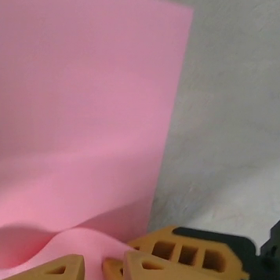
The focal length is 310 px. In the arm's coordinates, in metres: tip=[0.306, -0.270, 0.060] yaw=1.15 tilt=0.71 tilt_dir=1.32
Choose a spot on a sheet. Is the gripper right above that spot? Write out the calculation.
Sheet: at (63, 108)
Going straight down, the gripper lands at: (34, 211)
Gap right in the image ~ 0.015 m
Gap up in the image ~ 0.041 m
Image right, in the arm's axes = (cos(yaw), sin(yaw)) = (cos(1.15), sin(1.15)) = (0.408, 0.913)
Image up, in the arm's axes = (-sin(yaw), cos(yaw)) = (-0.913, 0.408)
Move = gap right * image right + gap up * image up = 0.015 * (0.408, 0.913) + 0.041 * (-0.913, 0.408) = (-0.031, 0.030) m
Goal = tip + move = (0.306, -0.270) + (-0.031, 0.030) = (0.275, -0.240) m
Length of the move = sqrt((-0.031)**2 + 0.030**2) = 0.043 m
Lined up (within 0.02 m)? 0.043 >= 0.02, so no
